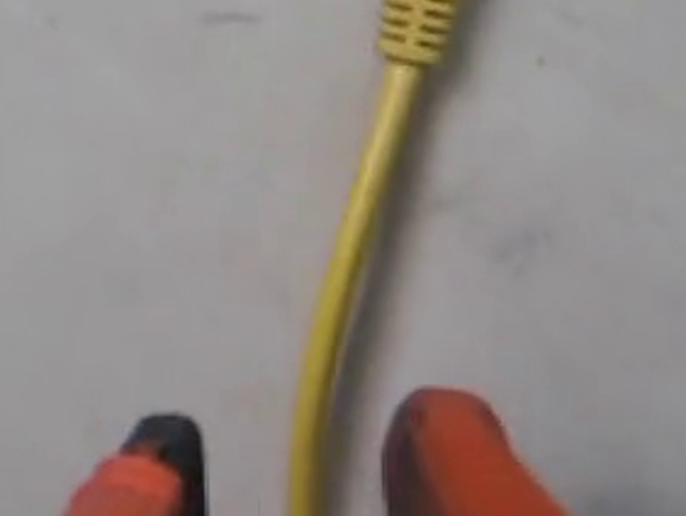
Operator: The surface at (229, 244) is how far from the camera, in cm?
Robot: 16.9 cm
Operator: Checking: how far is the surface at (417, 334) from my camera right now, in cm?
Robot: 17.0 cm
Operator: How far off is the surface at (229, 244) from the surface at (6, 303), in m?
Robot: 0.033 m
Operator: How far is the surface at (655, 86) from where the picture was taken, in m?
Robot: 0.165 m
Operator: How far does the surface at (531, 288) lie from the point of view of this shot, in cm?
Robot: 16.9 cm
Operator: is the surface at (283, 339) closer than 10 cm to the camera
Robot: nope
